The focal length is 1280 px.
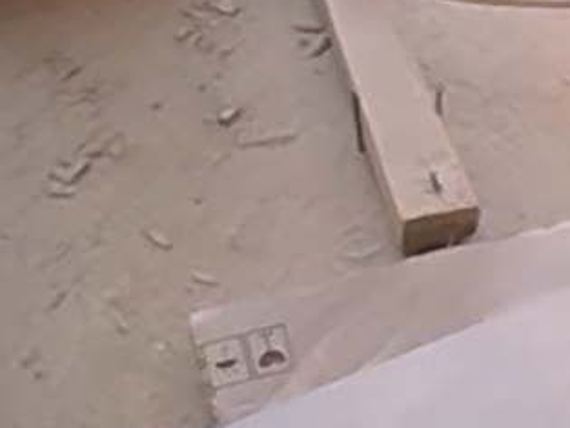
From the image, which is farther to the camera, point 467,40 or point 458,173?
point 467,40

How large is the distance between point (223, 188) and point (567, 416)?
30.4cm

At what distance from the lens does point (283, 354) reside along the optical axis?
32.77 inches

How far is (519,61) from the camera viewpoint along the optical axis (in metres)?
0.979

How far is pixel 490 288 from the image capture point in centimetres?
84.7

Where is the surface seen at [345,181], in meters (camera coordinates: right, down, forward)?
(0.044, -0.024, 0.933)

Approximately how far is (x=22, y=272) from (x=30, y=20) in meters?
0.244

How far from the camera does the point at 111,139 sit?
3.215 ft

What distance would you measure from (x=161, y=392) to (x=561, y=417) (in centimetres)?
25.8

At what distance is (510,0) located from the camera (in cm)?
101.2

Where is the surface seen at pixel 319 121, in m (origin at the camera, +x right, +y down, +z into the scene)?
(0.026, -0.070, 0.973)

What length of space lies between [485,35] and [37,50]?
0.352 meters

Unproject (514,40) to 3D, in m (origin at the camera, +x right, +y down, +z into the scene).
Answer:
(0.179, -0.136, 0.991)

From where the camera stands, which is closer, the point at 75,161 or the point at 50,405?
the point at 50,405

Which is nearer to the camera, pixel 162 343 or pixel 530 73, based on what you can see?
pixel 162 343

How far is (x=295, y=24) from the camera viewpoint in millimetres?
1035

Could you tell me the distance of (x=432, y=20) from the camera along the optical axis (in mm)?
986

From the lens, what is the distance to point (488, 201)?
0.891 meters

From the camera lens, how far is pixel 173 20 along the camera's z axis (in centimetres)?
104.0

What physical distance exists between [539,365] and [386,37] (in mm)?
280

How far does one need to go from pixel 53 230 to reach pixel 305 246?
180 mm
